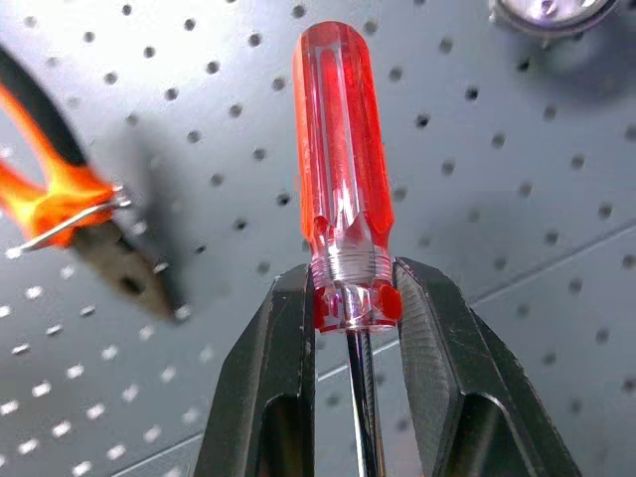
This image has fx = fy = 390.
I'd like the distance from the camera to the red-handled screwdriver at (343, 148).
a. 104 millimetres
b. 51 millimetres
a

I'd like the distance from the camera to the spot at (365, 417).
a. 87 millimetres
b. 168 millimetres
a

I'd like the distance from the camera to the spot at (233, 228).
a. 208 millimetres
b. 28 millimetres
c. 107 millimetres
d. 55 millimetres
a

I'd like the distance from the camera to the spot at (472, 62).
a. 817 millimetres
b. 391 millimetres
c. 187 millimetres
c

